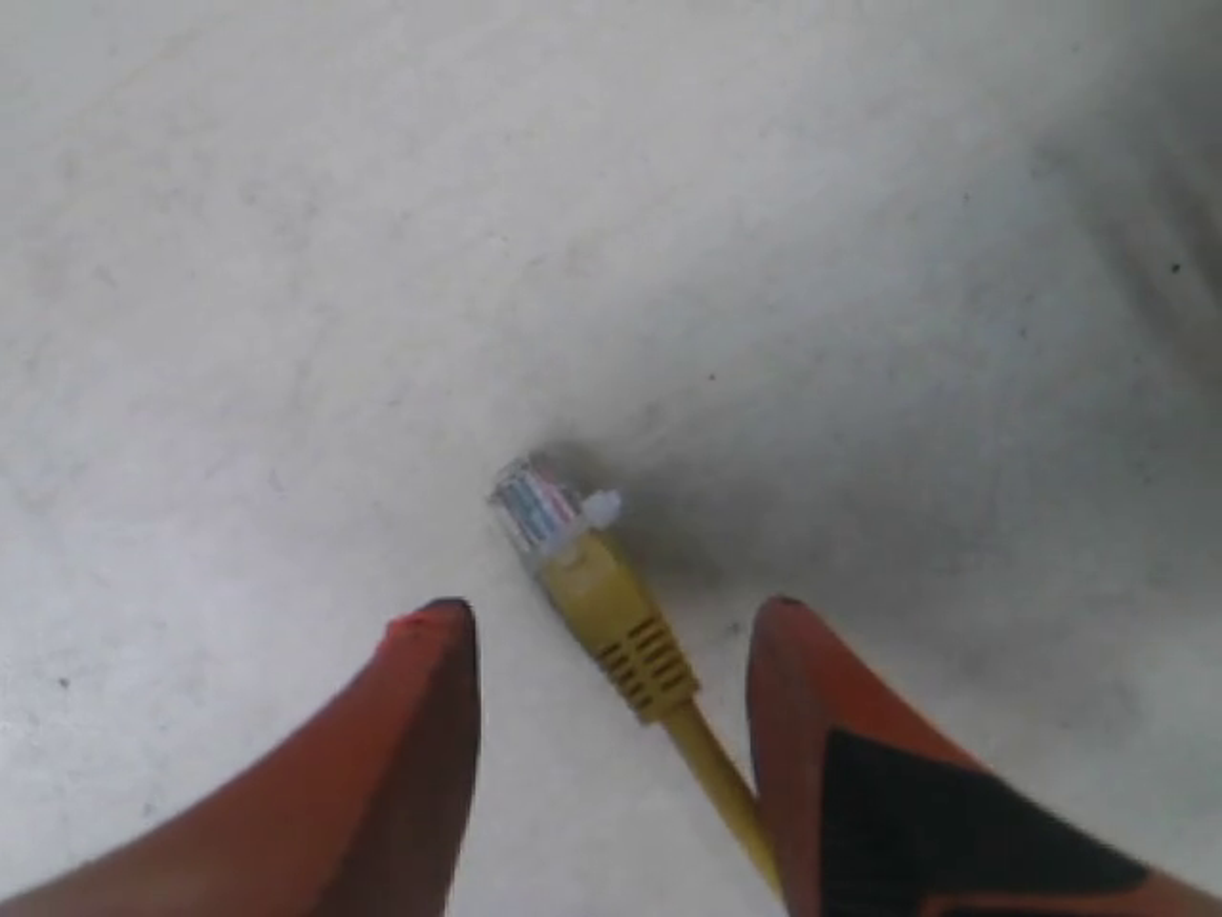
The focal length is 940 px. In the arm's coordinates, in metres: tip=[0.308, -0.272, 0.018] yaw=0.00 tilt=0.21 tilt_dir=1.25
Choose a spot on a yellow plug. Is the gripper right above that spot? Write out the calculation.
Yellow plug: at (604, 602)
Where the gripper would land: (620, 666)
Error right in the picture ≈ -0.002 m
Error up in the picture ≈ 0.009 m
Picture right, in the arm's axes = (cos(yaw), sin(yaw)) = (cos(0.00), sin(0.00)) = (1.000, 0.000)
Picture up, in the arm's axes = (-sin(yaw), cos(yaw)) = (0.000, 1.000)
Move = error right · picture right + error up · picture up = -0.002 · (1.000, 0.000) + 0.009 · (0.000, 1.000) = (-0.002, 0.009) m
New position = tip + move = (0.308, -0.272) + (-0.002, 0.009) = (0.306, -0.263) m
Distance to move = √((-0.002)² + 0.009²) = 0.009 m
Lined up (within 0.02 m)? 0.009 < 0.02, so yes
